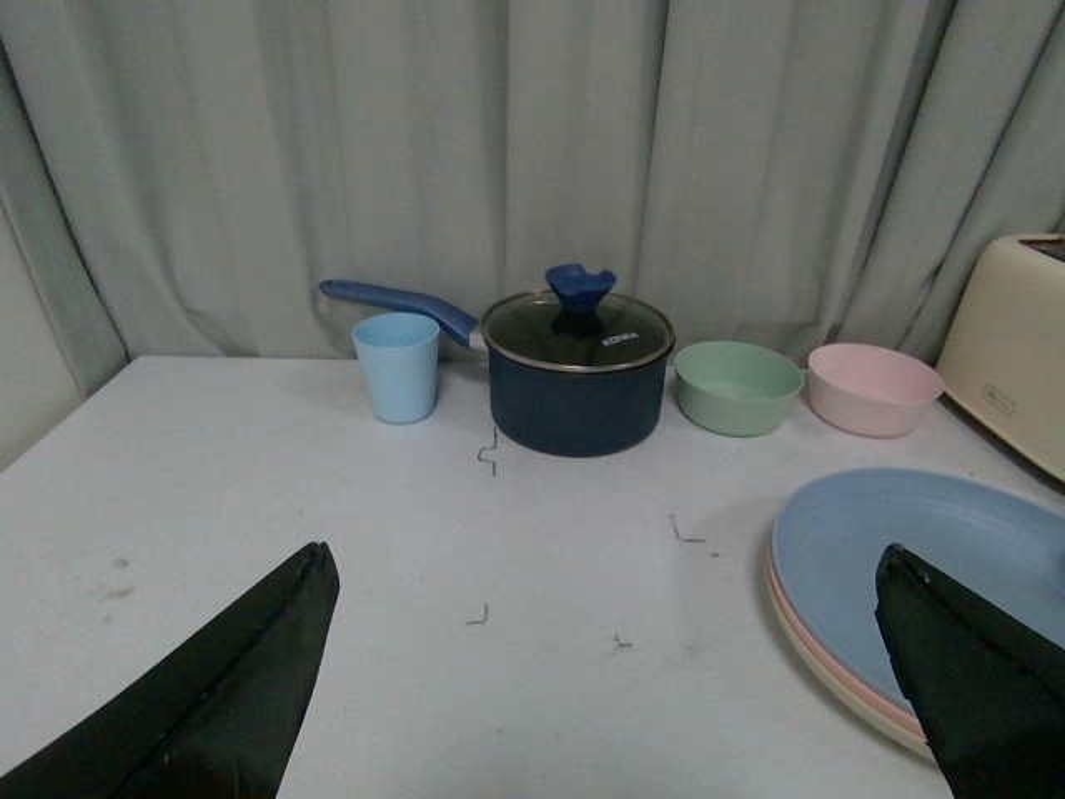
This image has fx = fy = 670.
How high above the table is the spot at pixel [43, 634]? 0.0 centimeters
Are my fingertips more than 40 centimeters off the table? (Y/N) N
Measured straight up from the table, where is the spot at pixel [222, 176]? 21.1 centimeters
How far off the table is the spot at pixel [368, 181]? 20.7 centimeters
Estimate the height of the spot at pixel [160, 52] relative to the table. 30.9 centimeters
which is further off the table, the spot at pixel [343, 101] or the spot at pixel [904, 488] the spot at pixel [343, 101]
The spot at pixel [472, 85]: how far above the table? 28.5 centimeters
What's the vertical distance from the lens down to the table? 32.4 centimeters
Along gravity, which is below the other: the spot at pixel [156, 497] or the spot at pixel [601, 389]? the spot at pixel [156, 497]
